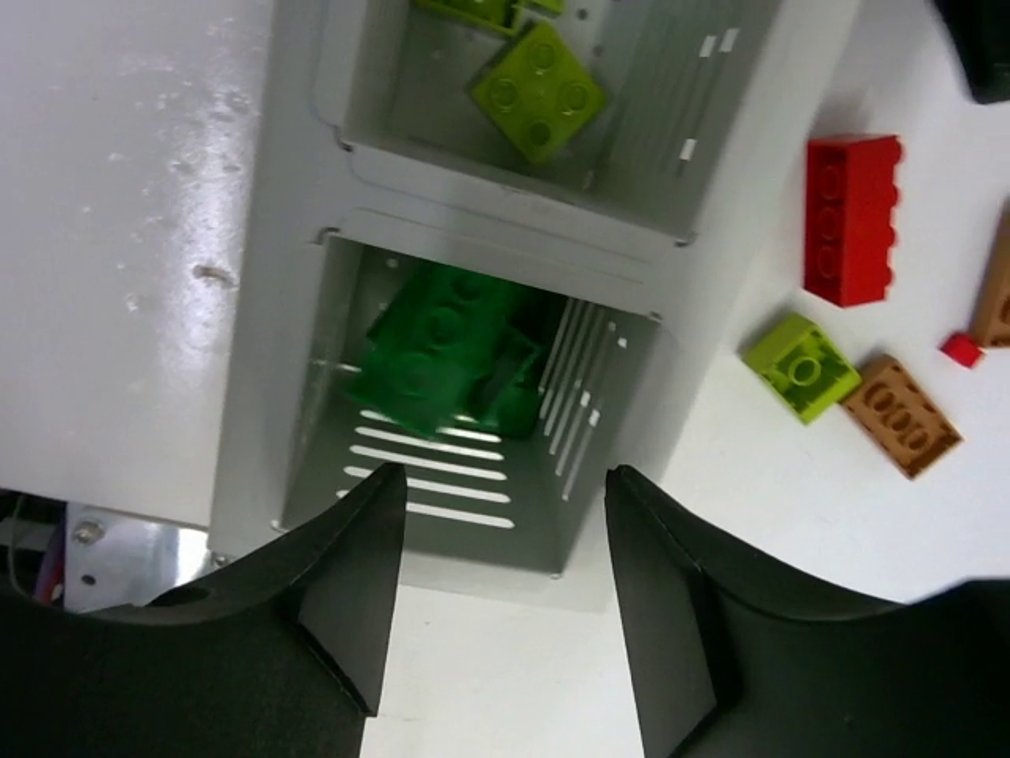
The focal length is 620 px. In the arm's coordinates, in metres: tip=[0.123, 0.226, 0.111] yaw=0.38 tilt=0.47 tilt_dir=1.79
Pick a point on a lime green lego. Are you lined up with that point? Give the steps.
Lime green lego: pixel (538, 95)
Where the gripper would land: (492, 391)
Error right in the image: about 0.018 m
Error up in the image: about 0.088 m
Image right, in the arm's axes = (cos(yaw), sin(yaw)) = (cos(0.38), sin(0.38)) = (0.929, 0.371)
Image up, in the arm's axes = (-sin(yaw), cos(yaw)) = (-0.371, 0.929)
Move = error right * image right + error up * image up = 0.018 * (0.929, 0.371) + 0.088 * (-0.371, 0.929) = (-0.016, 0.088) m
Target = tip + move = (0.123, 0.226) + (-0.016, 0.088) = (0.107, 0.314) m
Length of the move = sqrt((-0.016)^2 + 0.088^2) = 0.089 m
Lined up (within 0.02 m)? 0.089 >= 0.02, so no
